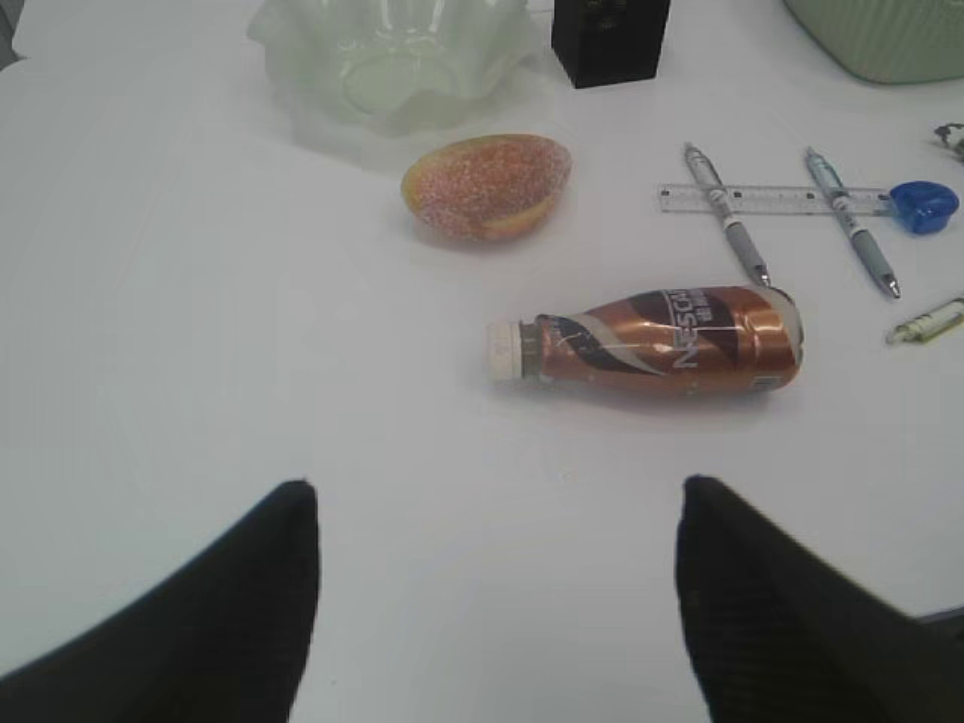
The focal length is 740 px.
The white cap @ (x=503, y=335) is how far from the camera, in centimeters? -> 40.1
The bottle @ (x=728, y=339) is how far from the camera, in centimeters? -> 38.5
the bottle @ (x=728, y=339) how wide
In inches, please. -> 2.1
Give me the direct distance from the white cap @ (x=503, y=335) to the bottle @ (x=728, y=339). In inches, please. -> 4.6
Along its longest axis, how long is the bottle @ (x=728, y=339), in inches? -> 6.4
